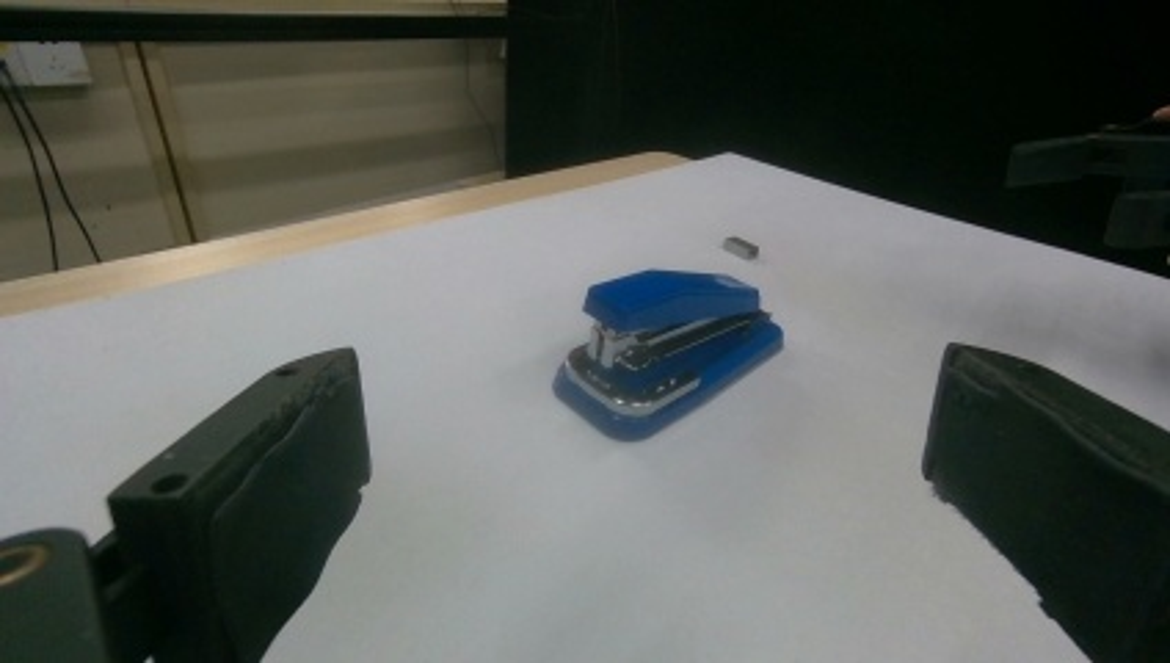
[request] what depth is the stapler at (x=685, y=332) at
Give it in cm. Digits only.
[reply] 29.5
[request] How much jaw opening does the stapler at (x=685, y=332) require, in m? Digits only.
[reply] 0.072
